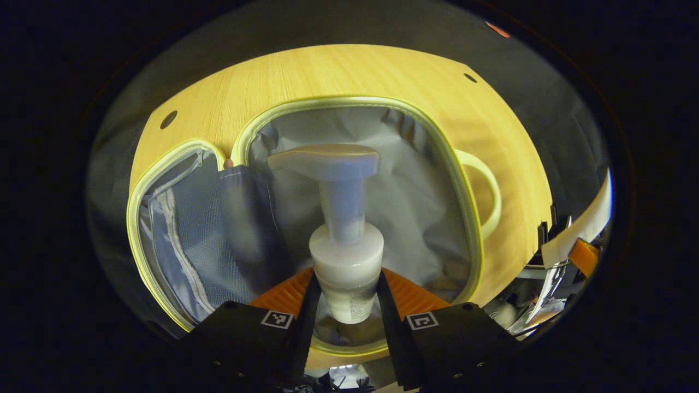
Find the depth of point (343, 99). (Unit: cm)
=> 16.6 centimeters
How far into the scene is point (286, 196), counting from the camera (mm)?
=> 188 millimeters
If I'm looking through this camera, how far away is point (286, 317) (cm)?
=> 6.6 centimeters
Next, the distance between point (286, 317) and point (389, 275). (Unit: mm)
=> 84 millimeters
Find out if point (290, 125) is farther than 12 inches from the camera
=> no
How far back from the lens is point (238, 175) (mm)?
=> 137 millimeters
